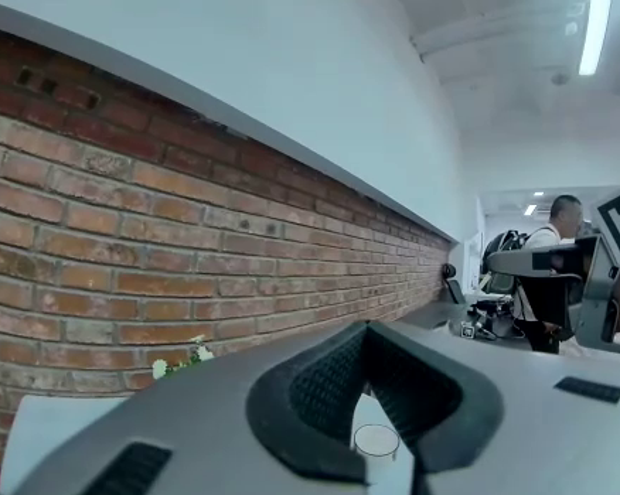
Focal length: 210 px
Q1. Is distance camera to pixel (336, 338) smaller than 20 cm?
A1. yes

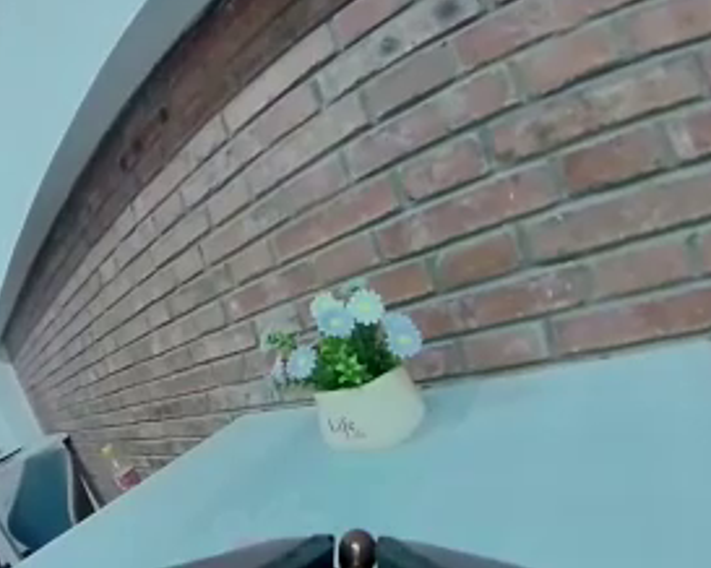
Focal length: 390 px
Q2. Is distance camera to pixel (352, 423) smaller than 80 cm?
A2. yes

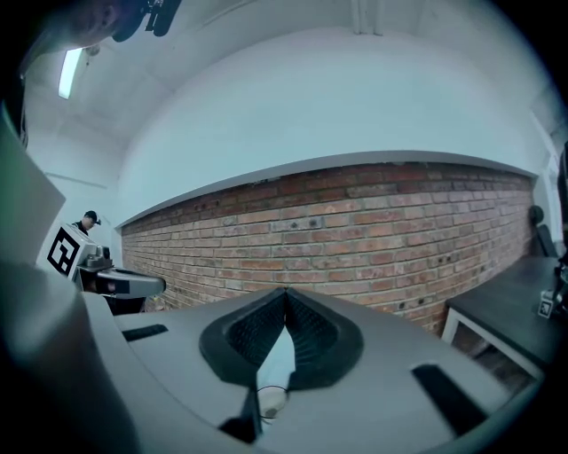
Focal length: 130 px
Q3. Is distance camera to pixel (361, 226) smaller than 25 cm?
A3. no

